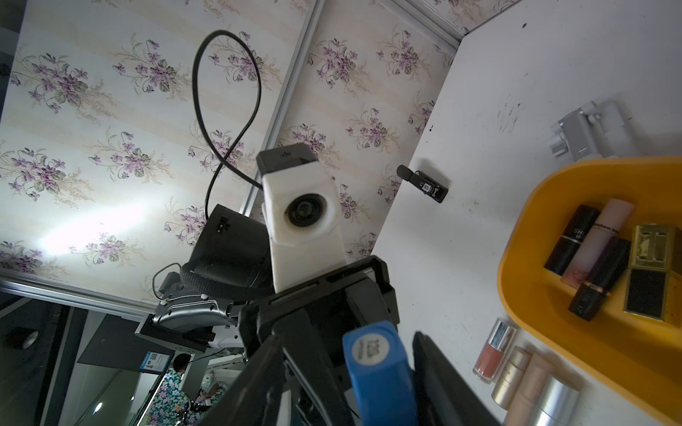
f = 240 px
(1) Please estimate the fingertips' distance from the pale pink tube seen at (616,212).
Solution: Around 11.9 inches, I'd say.
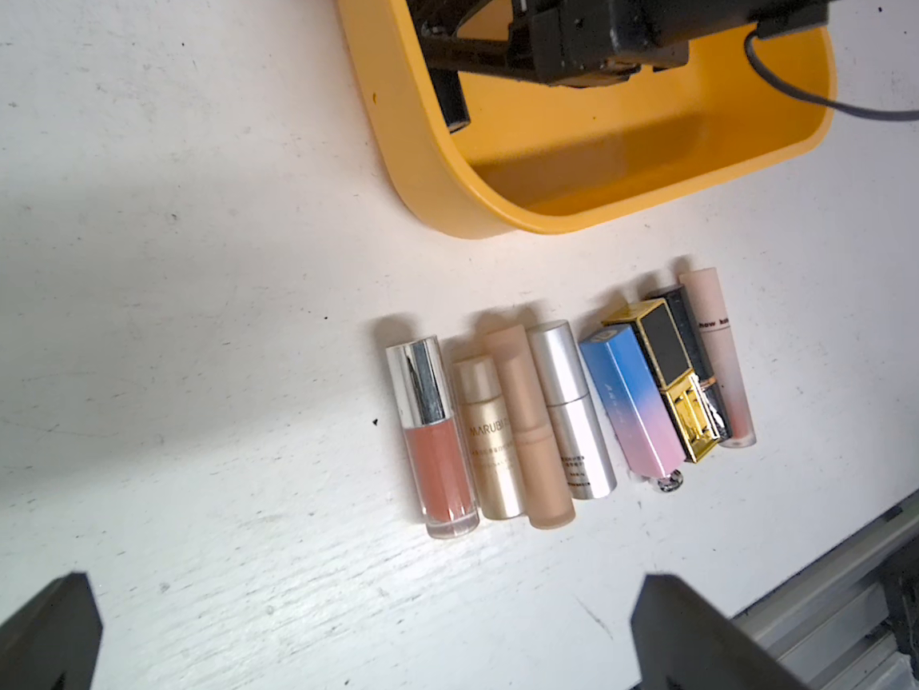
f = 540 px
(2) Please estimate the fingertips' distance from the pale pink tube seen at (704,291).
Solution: Around 10.6 inches, I'd say.
